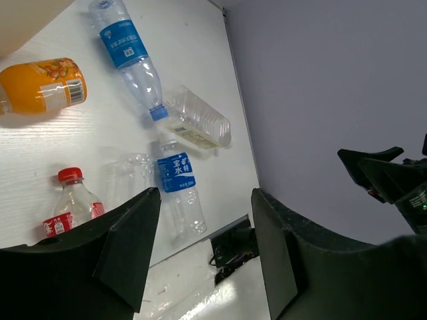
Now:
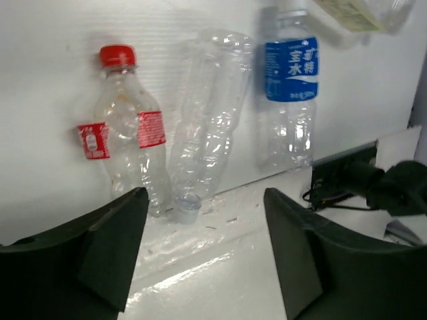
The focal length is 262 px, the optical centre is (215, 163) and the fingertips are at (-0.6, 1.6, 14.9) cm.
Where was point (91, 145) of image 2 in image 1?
[59, 229]
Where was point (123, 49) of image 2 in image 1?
[74, 169]
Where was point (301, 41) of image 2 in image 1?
[178, 155]
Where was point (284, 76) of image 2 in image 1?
[173, 175]
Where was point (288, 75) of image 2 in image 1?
[175, 174]
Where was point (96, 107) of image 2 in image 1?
[56, 207]
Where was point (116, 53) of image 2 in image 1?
[70, 172]
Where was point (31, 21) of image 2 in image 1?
[14, 160]
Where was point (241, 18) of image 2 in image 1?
[140, 148]
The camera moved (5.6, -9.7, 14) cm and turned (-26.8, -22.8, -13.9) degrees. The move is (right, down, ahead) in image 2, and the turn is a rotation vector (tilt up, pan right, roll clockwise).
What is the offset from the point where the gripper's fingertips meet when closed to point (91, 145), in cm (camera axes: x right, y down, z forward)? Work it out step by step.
Match in image 1: (59, 229)
Lens distortion: small
With the camera's turn undone = (59, 229) rotated by (26.8, 22.8, 13.9) degrees = (182, 80)
Parallax in x = 182 - 91 = 91 px
Pixels from centre = 182 - 215 = -33 px
Depth = (focal length · move right - pixels from centre · move ahead) / parallax = (262 · 5.6 - (-33) · 14) / 91 = (1467.2 - (-462)) / 91 = 1929.2 / 91 = 21.2 cm
Right of the camera = (x - centre x) · depth / focal length = (91 - 215) · 21.2 / 262 = -10.0 cm
Down from the camera = (y - centre y) · depth / focal length = (145 - 163) · 21.2 / 262 = -1.5 cm
Offset = (right, down, depth) - fingertips = (-10.0, -1.5, 21.2) - (-0.6, 1.6, 14.9) = (-9.4, -3.1, 6.3) cm
Between the fingers? no
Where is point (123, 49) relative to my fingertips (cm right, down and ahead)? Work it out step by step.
Match in image 1: (74, 169)
Lens distortion: small
With the camera's turn undone = (74, 169) rotated by (26.8, 22.8, 13.9) degrees = (199, 22)
Parallax in x = 199 - 123 = 76 px
Pixels from centre = 199 - 215 = -16 px
Depth = (focal length · move right - pixels from centre · move ahead) / parallax = (262 · 5.6 - (-16) · 14) / 76 = (1467.2 - (-224)) / 76 = 1691.2 / 76 = 22.3 cm
Right of the camera ≈ -7.9 cm
Down from the camera ≈ -9.8 cm
Offset = (right, down, depth) - fingertips = (-7.9, -9.8, 22.3) - (-0.6, 1.6, 14.9) = (-7.3, -11.4, 7.4) cm
Between the fingers? no
